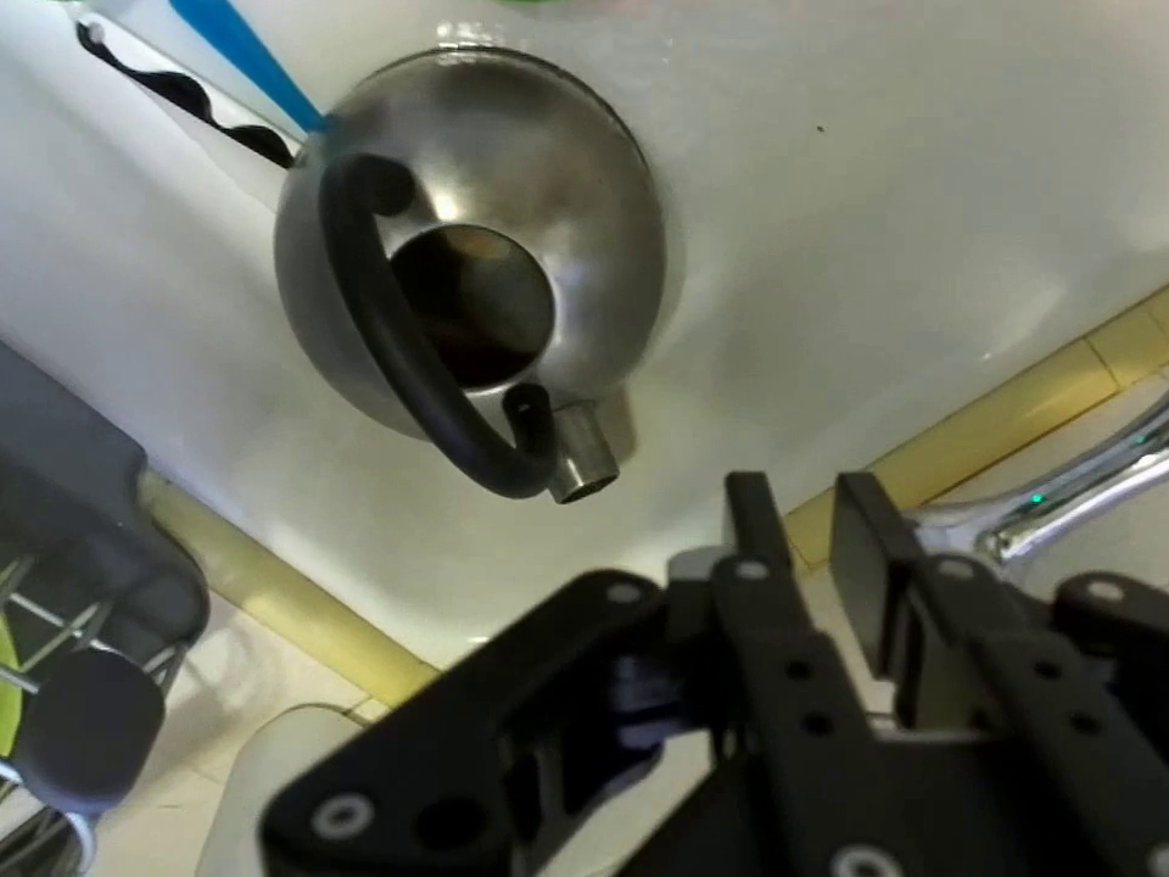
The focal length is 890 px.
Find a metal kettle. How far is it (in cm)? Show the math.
Location: (471, 168)
Endpoints: (278, 216), (658, 311)
Size in pixels = sqrt((658 - 278)^2 + (311 - 216)^2) = 392 px
Actual size ≈ 18.2 cm
Distance from the camera = focal length * actual size / size in pixels = 890 * 18.2 / 392 = 41.3 cm
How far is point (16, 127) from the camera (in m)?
0.40
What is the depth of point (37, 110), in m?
0.41
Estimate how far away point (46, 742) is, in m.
0.27
